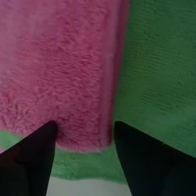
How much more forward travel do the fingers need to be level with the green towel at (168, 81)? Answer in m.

0.007 m

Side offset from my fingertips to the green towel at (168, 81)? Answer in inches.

1.9 in to the right

